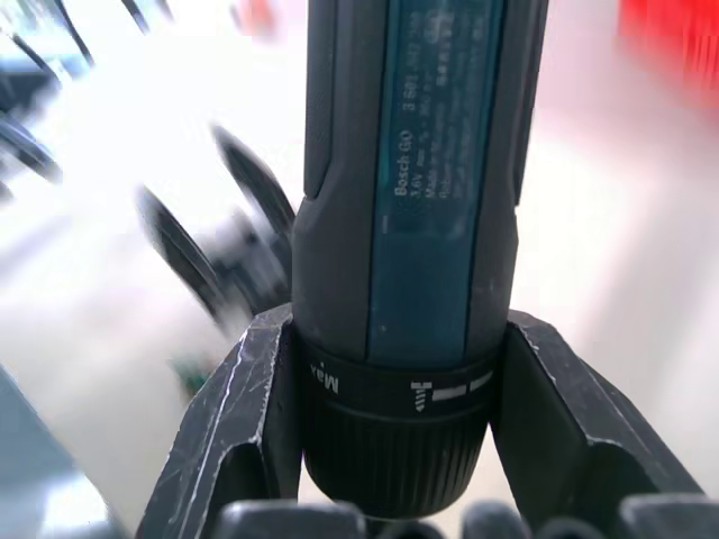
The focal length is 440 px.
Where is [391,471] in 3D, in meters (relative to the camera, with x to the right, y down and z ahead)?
(0.005, 0.035, 0.073)

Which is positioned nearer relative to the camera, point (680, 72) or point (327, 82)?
point (327, 82)

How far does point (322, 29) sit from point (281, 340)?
0.047m

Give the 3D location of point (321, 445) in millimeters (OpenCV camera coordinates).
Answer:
(-6, 32, 76)

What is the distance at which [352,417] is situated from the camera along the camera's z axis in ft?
0.230

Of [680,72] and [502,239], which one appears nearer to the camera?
[502,239]

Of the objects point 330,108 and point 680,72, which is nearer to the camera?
point 330,108

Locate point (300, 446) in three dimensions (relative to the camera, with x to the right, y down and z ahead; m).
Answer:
(-0.010, 0.032, 0.076)

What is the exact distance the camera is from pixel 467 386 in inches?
2.76

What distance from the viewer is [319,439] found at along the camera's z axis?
0.076 meters

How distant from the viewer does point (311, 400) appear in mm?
74

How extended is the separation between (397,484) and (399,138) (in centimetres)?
5.6

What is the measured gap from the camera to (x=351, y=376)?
68 mm

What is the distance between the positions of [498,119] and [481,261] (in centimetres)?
2.0

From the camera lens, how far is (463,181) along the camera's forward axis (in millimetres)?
61

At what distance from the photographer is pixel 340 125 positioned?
0.200 ft

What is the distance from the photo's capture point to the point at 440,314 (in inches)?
2.54

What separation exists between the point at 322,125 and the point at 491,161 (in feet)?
0.080

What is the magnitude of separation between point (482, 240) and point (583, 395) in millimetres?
26

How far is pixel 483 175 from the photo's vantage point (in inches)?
2.41

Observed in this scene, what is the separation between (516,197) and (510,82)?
1.6cm
